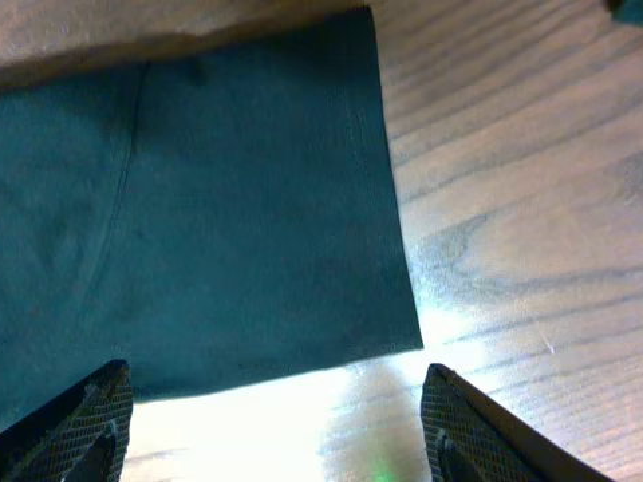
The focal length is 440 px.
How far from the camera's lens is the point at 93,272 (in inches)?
6.21

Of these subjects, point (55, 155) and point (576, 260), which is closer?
point (55, 155)

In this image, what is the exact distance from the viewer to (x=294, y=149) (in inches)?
5.68

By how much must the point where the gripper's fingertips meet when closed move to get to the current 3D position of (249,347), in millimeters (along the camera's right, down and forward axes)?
(-20, 10, 85)

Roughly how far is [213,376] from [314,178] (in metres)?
0.10

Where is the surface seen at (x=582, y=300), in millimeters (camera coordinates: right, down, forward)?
(104, 24, 185)

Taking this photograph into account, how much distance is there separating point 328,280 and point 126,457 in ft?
0.46

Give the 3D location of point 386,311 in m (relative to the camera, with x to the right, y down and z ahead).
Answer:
(0.025, 0.028, 0.177)

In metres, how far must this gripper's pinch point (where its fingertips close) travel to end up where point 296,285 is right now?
0.07

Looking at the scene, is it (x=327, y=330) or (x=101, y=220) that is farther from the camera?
(x=327, y=330)

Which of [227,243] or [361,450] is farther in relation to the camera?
[361,450]

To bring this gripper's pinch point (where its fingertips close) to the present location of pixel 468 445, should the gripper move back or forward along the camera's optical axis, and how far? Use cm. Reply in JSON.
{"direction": "back", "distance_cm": 2.0}

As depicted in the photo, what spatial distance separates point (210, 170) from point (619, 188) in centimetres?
14.3

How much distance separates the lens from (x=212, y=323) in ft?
0.56

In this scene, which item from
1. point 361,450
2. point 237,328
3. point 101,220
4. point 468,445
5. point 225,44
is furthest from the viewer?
point 361,450

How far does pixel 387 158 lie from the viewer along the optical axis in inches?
5.88

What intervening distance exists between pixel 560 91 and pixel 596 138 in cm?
2.2

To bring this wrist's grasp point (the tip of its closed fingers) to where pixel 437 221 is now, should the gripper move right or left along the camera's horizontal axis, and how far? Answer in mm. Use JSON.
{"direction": "right", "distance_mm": 51}

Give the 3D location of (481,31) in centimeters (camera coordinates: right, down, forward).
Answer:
(4.7, -6.3, 13.4)

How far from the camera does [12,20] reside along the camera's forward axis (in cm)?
11.8

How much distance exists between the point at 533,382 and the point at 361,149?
137mm

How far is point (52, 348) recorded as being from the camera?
17.2 cm

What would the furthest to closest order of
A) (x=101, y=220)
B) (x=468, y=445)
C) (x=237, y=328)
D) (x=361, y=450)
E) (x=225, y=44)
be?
(x=361, y=450), (x=237, y=328), (x=101, y=220), (x=225, y=44), (x=468, y=445)

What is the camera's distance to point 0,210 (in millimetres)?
143

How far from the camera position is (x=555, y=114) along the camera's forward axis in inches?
5.85

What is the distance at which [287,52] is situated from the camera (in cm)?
13.1

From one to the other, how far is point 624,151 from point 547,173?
26mm
